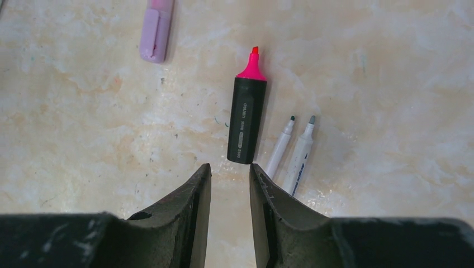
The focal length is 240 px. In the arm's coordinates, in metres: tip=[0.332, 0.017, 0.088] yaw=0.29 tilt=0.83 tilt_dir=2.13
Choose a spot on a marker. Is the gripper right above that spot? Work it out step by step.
Marker: at (283, 139)
Going straight down, the gripper lands at: (252, 153)
Gap right in the picture ≈ 0.026 m
Gap up in the picture ≈ 0.013 m
Picture right, in the arm's axes = (cos(yaw), sin(yaw)) = (cos(0.29), sin(0.29)) = (0.958, 0.286)
Picture up, in the arm's axes = (-sin(yaw), cos(yaw)) = (-0.286, 0.958)
Move = gap right × picture right + gap up × picture up = 0.026 × (0.958, 0.286) + 0.013 × (-0.286, 0.958) = (0.021, 0.020) m
Goal = tip + move = (0.332, 0.017) + (0.021, 0.020) = (0.353, 0.037) m
Length of the move = √(0.021² + 0.020²) = 0.029 m
Lined up (within 0.02 m)? 0.029 ≥ 0.02, so no
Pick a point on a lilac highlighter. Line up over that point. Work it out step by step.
Lilac highlighter: at (155, 30)
Going straight down, the gripper lands at: (252, 153)
Gap right in the picture ≈ -0.088 m
Gap up in the picture ≈ 0.109 m
Picture right, in the arm's axes = (cos(yaw), sin(yaw)) = (cos(0.29), sin(0.29)) = (0.958, 0.286)
Picture up, in the arm's axes = (-sin(yaw), cos(yaw)) = (-0.286, 0.958)
Move = gap right × picture right + gap up × picture up = -0.088 × (0.958, 0.286) + 0.109 × (-0.286, 0.958) = (-0.115, 0.079) m
Goal = tip + move = (0.332, 0.017) + (-0.115, 0.079) = (0.217, 0.096) m
Length of the move = √((-0.115)² + 0.079²) = 0.140 m
Lined up already (within 0.02 m)? 0.140 ≥ 0.02, so no
